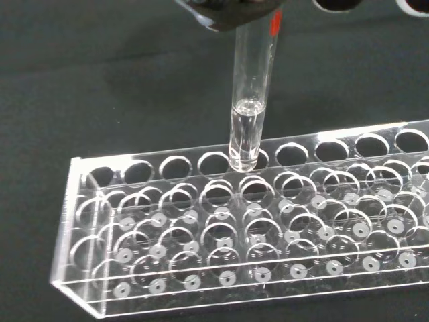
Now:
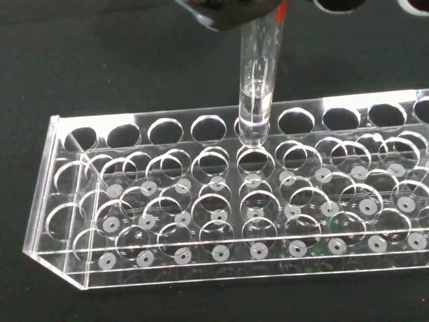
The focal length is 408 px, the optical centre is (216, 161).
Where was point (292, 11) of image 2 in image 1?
[283, 54]
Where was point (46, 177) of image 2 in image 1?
[69, 213]
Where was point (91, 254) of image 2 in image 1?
[107, 284]
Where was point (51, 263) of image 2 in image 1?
[74, 292]
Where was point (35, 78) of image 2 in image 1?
[50, 122]
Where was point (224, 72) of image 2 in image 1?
[223, 111]
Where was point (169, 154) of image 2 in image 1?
[178, 188]
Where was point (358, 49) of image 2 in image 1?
[345, 86]
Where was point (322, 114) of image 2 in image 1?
[314, 147]
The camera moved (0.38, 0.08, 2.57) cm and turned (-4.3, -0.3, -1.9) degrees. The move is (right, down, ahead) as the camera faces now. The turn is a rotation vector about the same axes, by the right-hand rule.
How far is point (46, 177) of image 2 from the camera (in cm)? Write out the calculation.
In image 1: (69, 213)
Lens distortion: small
Without the rotation = (69, 213) rotated by (4.3, 0.3, 1.9) degrees = (71, 177)
Disparity in x = 71 - 46 = 25 px
Pixels from centre = 71 - 216 = -145 px
Depth = (focal length * move right - pixels from centre * move ahead) / disparity = (408 * 0.38 - (-145) * 2.57) / 25 = (155.04 - (-372.65)) / 25 = 527.69 / 25 = 21.1 cm
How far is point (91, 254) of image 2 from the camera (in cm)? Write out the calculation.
In image 1: (107, 284)
Lens distortion: small
Without the rotation = (107, 284) rotated by (4.3, 0.3, 1.9) degrees = (108, 248)
Disparity in x = 108 - 91 = 17 px
Pixels from centre = 108 - 216 = -108 px
Depth = (focal length * move right - pixels from centre * move ahead) / disparity = (408 * 0.38 - (-108) * 2.57) / 17 = (155.04 - (-277.56)) / 17 = 432.6 / 17 = 25.4 cm
